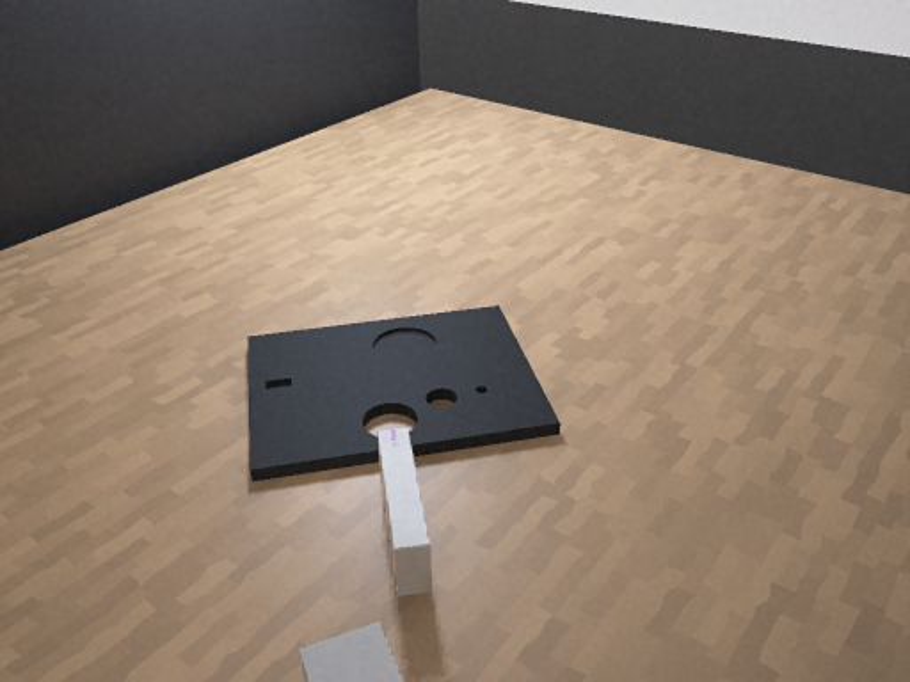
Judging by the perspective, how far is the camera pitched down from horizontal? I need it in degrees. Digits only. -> 34
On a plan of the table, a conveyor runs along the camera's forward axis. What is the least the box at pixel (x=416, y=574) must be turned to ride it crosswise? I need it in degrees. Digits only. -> 80
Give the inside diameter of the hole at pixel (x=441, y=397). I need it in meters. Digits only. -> 0.024
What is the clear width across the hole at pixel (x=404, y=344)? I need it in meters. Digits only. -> 0.053
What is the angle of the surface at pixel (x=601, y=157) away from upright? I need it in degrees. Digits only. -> 90
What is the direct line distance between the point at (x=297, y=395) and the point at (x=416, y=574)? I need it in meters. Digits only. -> 0.202
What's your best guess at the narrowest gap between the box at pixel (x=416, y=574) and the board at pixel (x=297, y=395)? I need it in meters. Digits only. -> 0.014
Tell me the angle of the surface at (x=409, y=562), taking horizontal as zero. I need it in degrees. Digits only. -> 90
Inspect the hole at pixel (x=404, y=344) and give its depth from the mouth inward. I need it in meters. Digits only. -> 0.004
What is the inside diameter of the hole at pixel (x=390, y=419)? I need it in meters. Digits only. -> 0.040
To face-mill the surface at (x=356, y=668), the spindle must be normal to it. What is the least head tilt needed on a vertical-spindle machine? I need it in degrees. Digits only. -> 0
